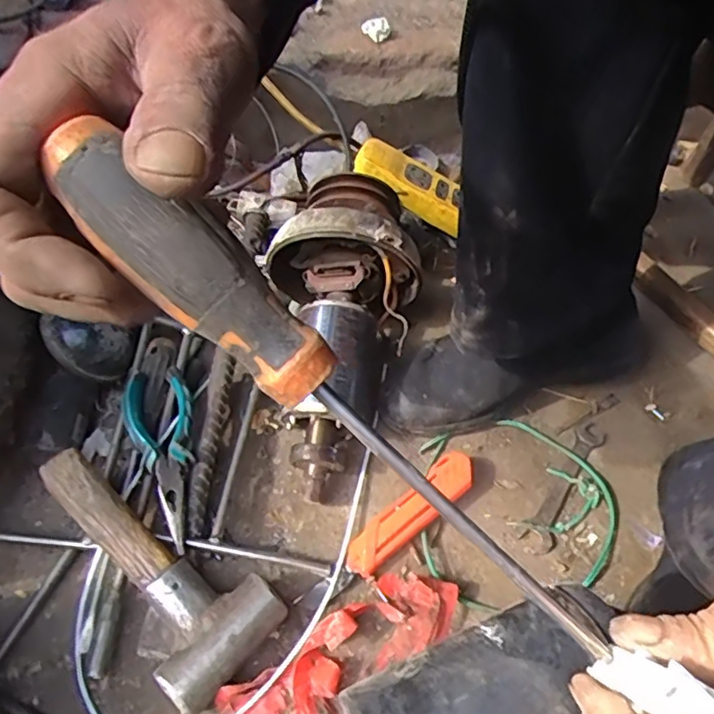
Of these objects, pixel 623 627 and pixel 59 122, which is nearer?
pixel 59 122

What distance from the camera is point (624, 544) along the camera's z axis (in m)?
0.493

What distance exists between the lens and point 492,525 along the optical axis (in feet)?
1.628

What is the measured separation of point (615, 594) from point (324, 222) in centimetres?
38.8

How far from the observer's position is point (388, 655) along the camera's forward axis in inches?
16.74

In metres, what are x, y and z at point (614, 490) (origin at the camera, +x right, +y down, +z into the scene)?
(0.234, 0.121, 0.525)

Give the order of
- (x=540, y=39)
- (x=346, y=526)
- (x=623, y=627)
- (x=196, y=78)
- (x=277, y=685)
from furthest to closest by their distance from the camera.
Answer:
(x=346, y=526) → (x=277, y=685) → (x=540, y=39) → (x=623, y=627) → (x=196, y=78)

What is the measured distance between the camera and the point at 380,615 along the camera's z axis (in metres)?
0.438

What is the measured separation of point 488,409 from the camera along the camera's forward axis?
0.531 m

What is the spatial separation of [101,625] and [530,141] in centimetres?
42.1

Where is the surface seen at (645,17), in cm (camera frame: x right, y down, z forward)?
(13.6, -15.9, 27.2)

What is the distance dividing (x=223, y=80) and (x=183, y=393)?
35.6cm

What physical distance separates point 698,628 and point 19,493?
0.491 metres

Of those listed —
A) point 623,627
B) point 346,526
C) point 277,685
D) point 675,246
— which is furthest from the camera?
point 675,246

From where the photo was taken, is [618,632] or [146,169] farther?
[618,632]

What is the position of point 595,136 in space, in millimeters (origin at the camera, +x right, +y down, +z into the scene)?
(140, -130, 340)

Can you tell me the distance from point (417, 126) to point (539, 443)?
0.458 meters

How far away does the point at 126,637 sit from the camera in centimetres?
41.8

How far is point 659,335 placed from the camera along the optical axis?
639mm

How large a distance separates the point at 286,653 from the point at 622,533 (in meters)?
0.298

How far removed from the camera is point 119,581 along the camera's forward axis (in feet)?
1.389

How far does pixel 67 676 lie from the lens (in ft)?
1.326

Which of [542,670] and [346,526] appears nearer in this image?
[542,670]
